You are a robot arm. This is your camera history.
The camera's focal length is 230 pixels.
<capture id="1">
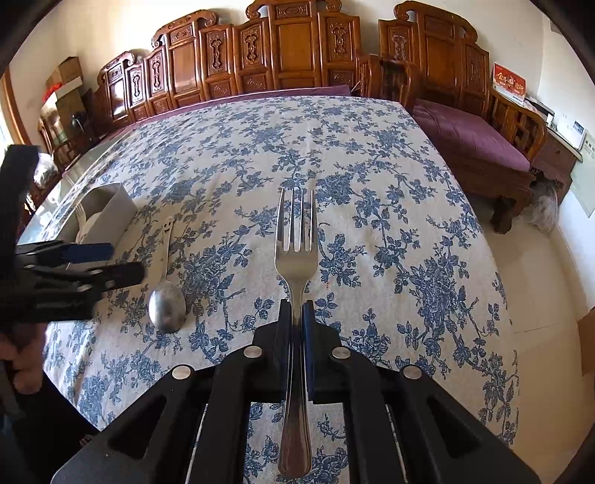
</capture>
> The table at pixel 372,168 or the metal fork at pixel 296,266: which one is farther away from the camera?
table
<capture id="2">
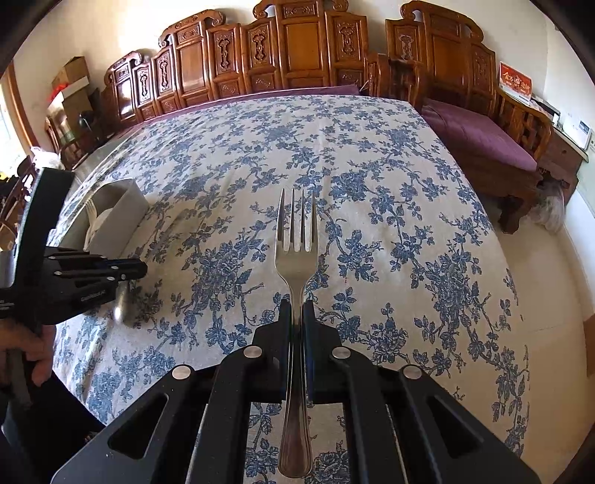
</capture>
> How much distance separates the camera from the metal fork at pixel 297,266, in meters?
0.140
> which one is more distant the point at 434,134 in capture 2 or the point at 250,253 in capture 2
point at 434,134 in capture 2
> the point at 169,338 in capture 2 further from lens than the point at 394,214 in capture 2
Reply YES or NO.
NO
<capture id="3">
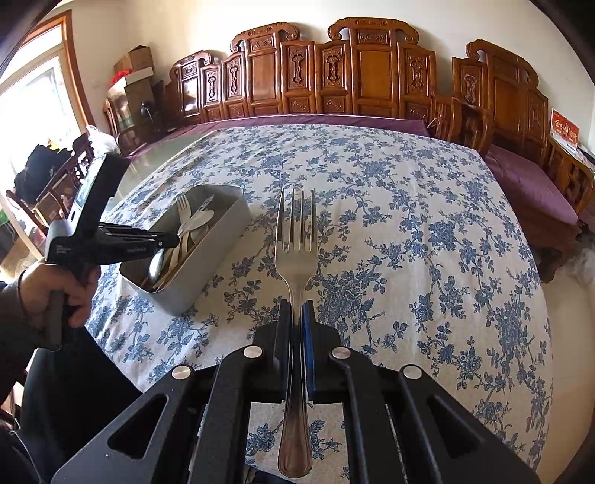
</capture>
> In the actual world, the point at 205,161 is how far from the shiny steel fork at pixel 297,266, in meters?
0.576
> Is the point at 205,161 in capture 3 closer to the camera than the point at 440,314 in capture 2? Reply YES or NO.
NO
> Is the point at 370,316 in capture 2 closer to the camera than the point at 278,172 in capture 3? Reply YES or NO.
YES
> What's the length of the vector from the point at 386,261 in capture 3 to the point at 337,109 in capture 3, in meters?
1.220
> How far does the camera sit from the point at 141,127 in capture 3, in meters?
1.415
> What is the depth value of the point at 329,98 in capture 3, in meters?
1.126
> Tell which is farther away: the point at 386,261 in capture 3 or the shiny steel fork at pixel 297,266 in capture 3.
point at 386,261 in capture 3
